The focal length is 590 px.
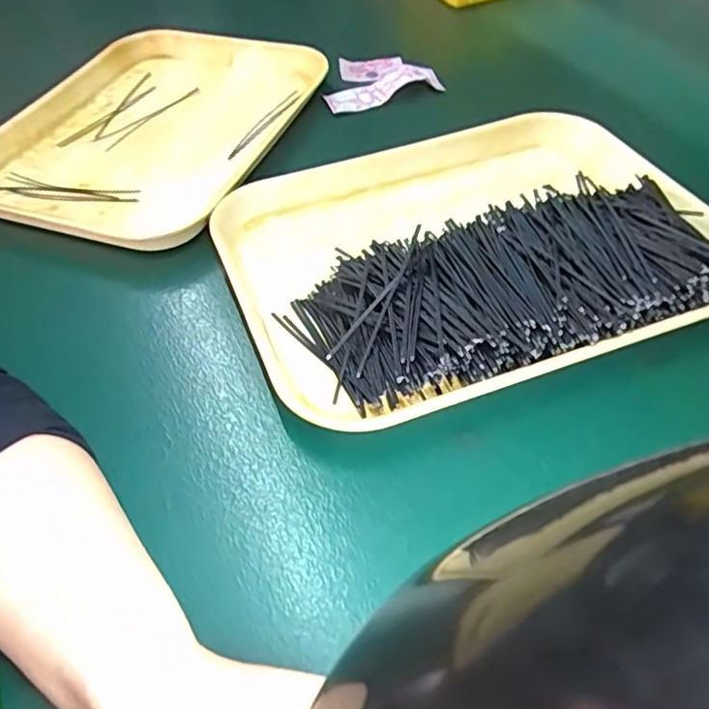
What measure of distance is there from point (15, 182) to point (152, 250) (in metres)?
0.160

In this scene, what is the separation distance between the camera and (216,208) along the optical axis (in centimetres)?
40.8

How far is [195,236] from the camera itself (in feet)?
1.357

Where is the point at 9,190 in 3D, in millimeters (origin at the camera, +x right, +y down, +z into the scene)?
(-277, -131, 468)

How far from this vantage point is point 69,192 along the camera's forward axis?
46.4 cm

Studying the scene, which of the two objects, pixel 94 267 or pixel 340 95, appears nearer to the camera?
pixel 94 267

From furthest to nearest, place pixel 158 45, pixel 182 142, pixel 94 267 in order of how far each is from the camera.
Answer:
1. pixel 158 45
2. pixel 182 142
3. pixel 94 267

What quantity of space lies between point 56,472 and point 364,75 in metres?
0.474

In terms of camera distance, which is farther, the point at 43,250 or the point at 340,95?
the point at 340,95

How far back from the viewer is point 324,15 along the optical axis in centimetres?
113.5

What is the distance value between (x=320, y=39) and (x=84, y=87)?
0.756 meters

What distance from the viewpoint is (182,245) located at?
0.416m

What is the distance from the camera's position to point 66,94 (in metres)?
0.534

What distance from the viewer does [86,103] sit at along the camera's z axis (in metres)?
0.549

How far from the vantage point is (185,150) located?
1.723 feet

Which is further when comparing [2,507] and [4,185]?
[4,185]

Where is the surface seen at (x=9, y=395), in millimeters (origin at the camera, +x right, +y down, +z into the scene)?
(-152, 18, 252)

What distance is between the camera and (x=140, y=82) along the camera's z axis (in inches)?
22.80

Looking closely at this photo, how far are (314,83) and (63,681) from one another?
48.7 centimetres

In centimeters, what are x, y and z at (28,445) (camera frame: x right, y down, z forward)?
(-13.4, 3.7, 23.4)

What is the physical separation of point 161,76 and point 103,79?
0.054 m

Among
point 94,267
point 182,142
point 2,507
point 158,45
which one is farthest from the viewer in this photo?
point 158,45
